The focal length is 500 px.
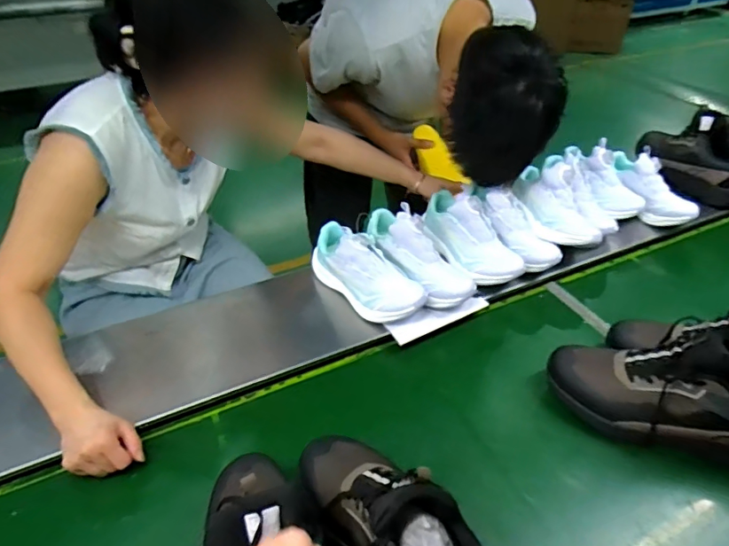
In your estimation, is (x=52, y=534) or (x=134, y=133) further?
(x=134, y=133)

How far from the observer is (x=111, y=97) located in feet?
2.37

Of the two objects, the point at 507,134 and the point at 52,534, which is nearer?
the point at 52,534

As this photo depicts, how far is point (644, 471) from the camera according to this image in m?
0.67

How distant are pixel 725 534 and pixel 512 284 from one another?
471mm

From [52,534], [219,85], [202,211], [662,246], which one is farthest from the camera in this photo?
[662,246]

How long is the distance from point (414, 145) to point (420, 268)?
0.42m

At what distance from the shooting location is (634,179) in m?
1.05

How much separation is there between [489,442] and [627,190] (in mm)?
662

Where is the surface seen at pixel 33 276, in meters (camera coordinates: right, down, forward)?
(-0.481, 0.006, 0.720)

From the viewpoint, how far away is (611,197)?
1.05m

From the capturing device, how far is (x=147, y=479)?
672 mm

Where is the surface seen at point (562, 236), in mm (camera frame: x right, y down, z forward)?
(367, -68, 918)

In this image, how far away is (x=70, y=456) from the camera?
0.66 m

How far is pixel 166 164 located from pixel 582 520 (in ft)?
2.65

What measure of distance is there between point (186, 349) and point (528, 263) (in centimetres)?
63.6

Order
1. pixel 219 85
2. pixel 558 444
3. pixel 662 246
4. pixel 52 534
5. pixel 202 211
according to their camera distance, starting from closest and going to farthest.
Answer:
pixel 52 534, pixel 558 444, pixel 219 85, pixel 202 211, pixel 662 246

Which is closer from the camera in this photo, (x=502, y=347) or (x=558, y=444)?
(x=558, y=444)

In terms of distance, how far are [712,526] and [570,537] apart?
171mm

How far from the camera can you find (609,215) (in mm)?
1017

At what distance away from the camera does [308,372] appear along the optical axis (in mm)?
808

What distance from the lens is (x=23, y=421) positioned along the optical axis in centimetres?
66.8

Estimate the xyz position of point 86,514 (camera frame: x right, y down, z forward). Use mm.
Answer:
(-353, 307, 629)
